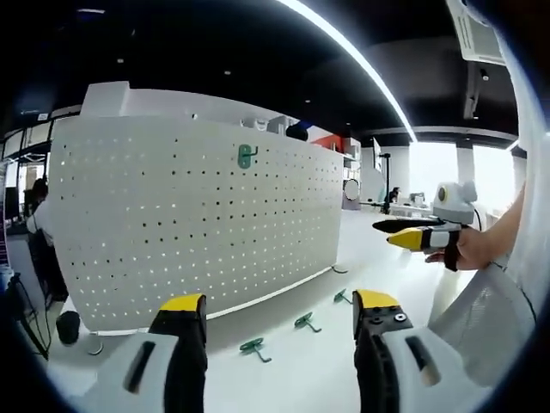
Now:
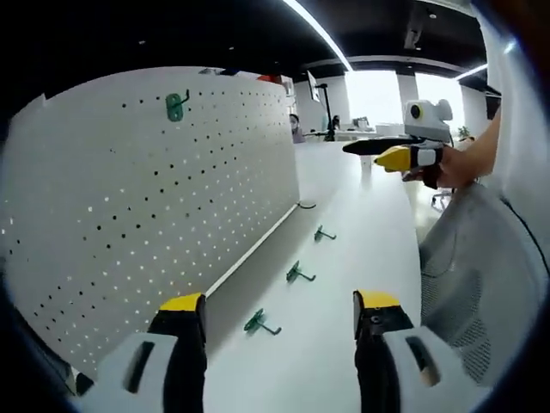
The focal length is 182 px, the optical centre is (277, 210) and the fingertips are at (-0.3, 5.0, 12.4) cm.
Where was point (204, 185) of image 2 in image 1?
[253, 226]
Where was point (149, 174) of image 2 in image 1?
[211, 202]
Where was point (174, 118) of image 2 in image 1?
[242, 165]
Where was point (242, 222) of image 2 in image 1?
[275, 266]
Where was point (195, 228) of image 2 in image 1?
[234, 257]
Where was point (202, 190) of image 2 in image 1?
[250, 229]
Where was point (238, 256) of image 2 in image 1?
[262, 294]
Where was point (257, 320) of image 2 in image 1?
[255, 346]
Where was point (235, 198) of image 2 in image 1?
[276, 245]
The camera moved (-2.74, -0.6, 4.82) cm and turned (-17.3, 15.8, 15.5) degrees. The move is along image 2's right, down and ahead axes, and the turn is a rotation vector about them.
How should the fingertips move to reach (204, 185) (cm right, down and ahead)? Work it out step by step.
Match in image 1: (253, 226)
Lens distortion: small
Without the rotation = (253, 226) rotated by (17.3, -15.8, -15.5) degrees = (196, 184)
Disparity in x = 196 - 204 = -8 px, too small to triangulate
Estimated depth ~ 27.4 cm
Right of the camera ~ -11.7 cm
Down from the camera ~ -4.0 cm
From the fingertips = (right, down, depth) - fingertips = (-11.7, -4.0, 27.4) - (-0.3, 5.0, 12.4) = (-11.4, -9.0, 15.0) cm
Between the fingers? no
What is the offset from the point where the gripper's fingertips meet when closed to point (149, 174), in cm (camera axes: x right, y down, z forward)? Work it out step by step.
Match in image 1: (211, 202)
Lens distortion: too large to triangulate
Estimated depth ~ 19.1 cm
Right of the camera ~ -16.6 cm
Down from the camera ~ -4.7 cm
From the fingertips = (right, down, depth) - fingertips = (-16.6, -4.7, 19.1) - (-0.3, 5.0, 12.4) = (-16.3, -9.7, 6.7) cm
Between the fingers? no
